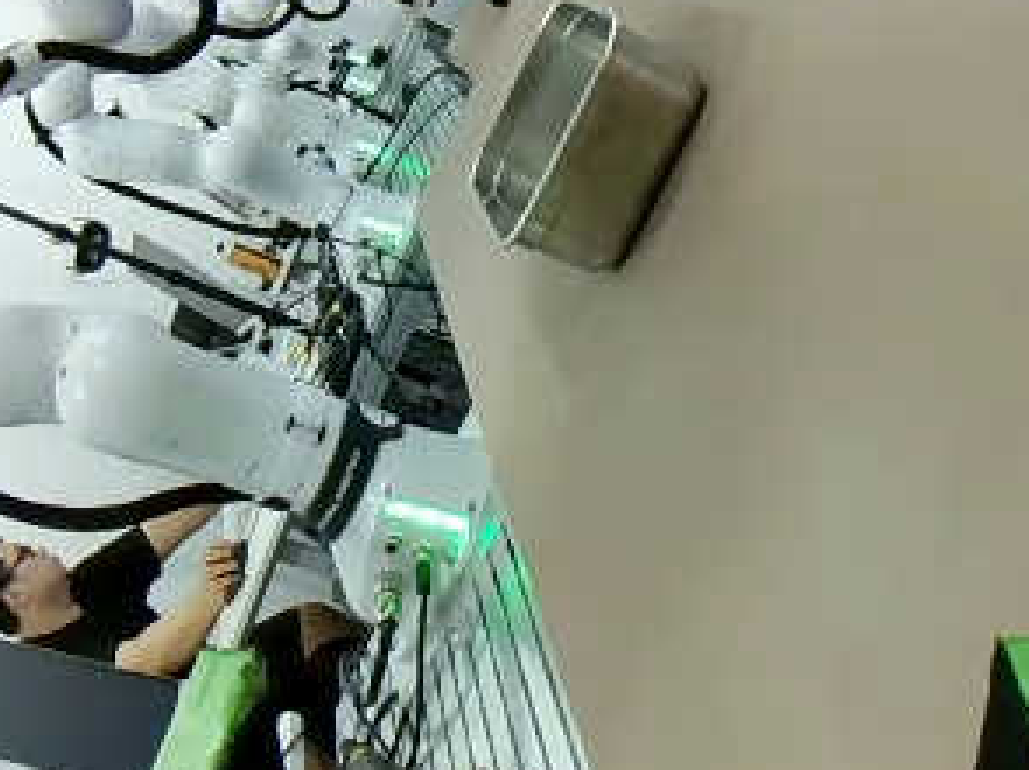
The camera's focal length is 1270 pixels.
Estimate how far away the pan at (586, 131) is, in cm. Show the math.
True size ≈ 11.2 cm
Edge pixels: (531, 250), (638, 37)
Apparent size = √((638 − 531)² + (250 − 37)²) = 238 px
Depth = focal length × true size ÷ apparent size = 1270 × 11.2 ÷ 238 = 59.8 cm
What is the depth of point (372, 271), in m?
2.291
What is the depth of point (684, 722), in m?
0.395
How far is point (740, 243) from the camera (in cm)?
50.3
